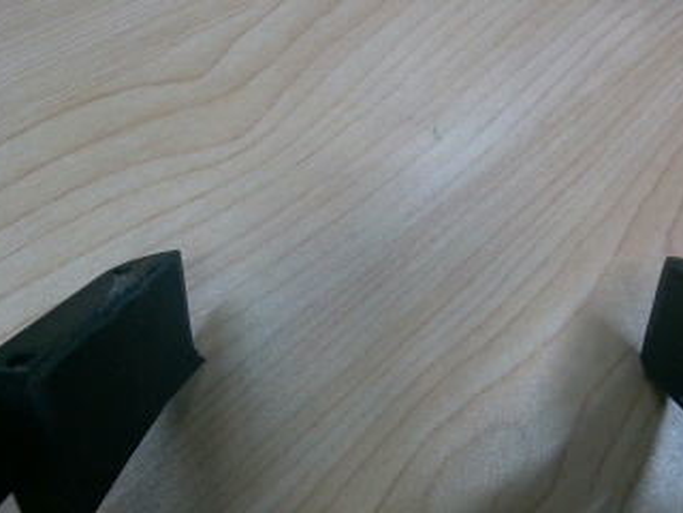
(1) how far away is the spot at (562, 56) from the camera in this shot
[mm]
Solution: ~128 millimetres.
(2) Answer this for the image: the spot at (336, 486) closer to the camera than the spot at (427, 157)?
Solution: Yes.
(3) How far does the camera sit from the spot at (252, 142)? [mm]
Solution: ~121 millimetres.
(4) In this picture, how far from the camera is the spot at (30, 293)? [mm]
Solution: ~108 millimetres.
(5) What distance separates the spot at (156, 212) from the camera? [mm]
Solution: ~114 millimetres.
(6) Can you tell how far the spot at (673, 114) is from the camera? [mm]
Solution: ~117 millimetres.
